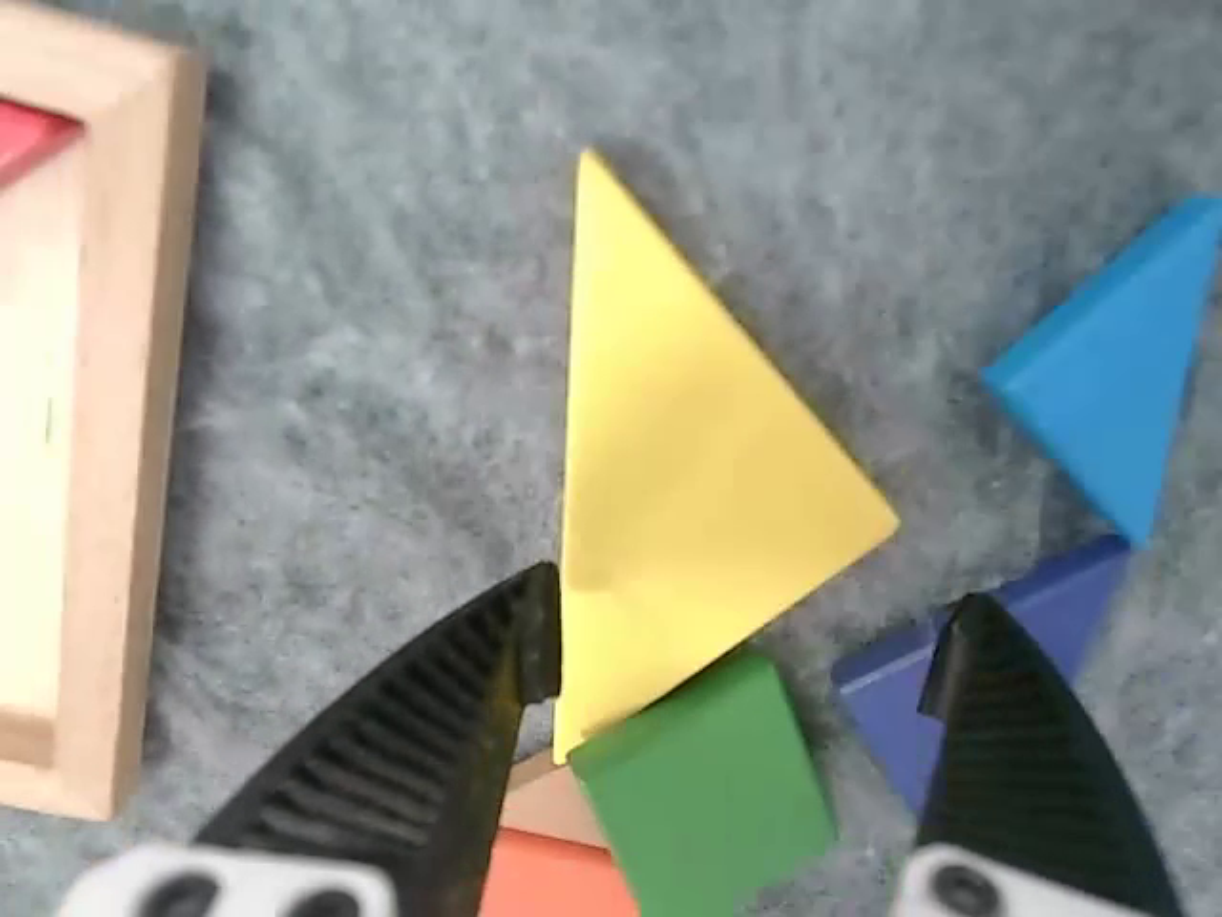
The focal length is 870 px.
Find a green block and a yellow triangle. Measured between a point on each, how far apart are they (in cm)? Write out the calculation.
Green block: pixel (707, 793), depth ≈ 13.9 cm
Yellow triangle: pixel (688, 478), depth ≈ 12.4 cm
Difference in the image plane ≈ 5.1 cm
Depth difference = 13.9 - 12.4 = 1.5 cm
Distance = √(difference in the image plane² + depth difference²) = √(5.1² + 1.5²) = 5.3 cm
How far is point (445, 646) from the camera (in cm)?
10.3
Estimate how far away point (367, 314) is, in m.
0.12
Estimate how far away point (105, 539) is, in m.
0.12
